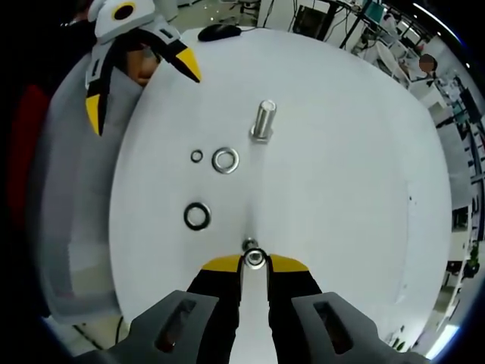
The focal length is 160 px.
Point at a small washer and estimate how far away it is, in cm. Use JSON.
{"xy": [224, 151], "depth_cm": 21.2}
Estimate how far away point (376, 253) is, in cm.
19.6
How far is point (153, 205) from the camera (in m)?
0.19
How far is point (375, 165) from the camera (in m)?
0.23
